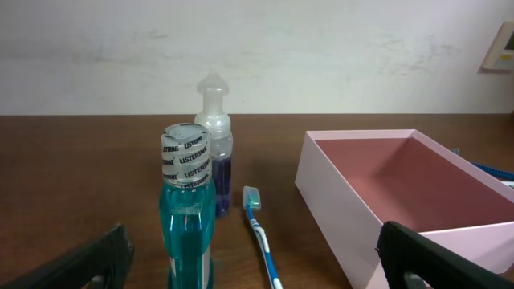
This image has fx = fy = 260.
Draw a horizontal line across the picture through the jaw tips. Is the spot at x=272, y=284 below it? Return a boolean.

true

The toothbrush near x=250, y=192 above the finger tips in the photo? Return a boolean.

true

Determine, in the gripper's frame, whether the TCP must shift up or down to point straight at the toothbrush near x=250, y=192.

down

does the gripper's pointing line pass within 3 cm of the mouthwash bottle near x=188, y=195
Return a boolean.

false

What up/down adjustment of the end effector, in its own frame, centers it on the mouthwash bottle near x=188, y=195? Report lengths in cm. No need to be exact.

3 cm down

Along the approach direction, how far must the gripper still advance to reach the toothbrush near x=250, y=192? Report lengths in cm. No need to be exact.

23 cm

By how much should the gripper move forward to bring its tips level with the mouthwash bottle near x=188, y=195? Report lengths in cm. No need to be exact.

6 cm

